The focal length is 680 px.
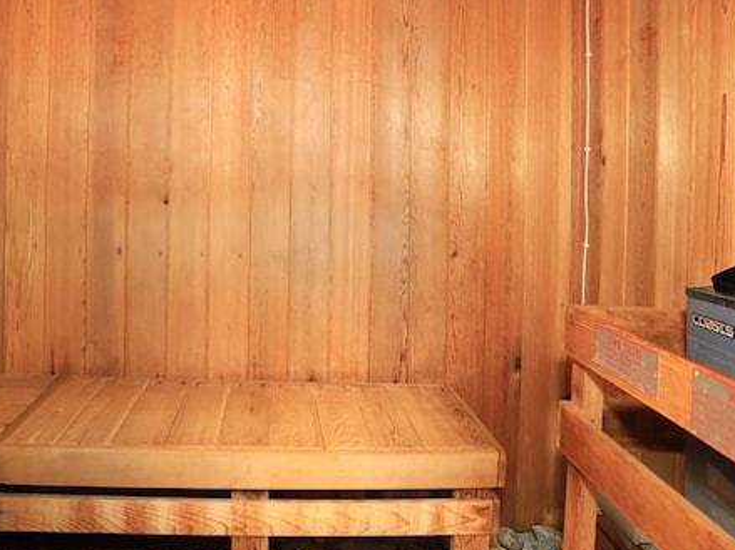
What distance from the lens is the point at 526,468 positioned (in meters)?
2.33

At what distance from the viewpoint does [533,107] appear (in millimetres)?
2286

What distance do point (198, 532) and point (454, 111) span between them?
1.50 metres

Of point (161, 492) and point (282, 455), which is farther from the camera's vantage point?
point (161, 492)

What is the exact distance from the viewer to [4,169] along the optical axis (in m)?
2.16

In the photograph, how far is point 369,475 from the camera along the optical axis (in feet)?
5.52

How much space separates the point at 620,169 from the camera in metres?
2.11

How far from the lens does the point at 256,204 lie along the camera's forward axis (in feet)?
7.29

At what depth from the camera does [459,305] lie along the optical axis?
229 centimetres

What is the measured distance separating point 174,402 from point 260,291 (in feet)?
1.53

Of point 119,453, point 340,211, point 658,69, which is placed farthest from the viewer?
point 340,211

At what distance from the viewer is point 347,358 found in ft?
7.42

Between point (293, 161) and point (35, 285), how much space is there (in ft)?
3.08

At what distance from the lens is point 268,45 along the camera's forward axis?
86.8 inches

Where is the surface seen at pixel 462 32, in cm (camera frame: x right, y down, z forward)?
(31, -79, 227)

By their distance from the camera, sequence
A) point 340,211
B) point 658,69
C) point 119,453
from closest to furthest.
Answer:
point 119,453
point 658,69
point 340,211

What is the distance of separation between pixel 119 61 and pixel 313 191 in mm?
755

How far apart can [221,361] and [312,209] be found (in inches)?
23.0

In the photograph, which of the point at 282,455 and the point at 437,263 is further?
the point at 437,263

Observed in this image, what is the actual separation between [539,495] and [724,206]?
3.86 ft

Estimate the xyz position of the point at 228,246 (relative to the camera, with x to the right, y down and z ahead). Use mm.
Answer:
(-458, -93, 2216)

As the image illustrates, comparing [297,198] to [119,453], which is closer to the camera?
[119,453]

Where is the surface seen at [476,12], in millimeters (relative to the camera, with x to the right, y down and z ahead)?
(352, -857, 2271)
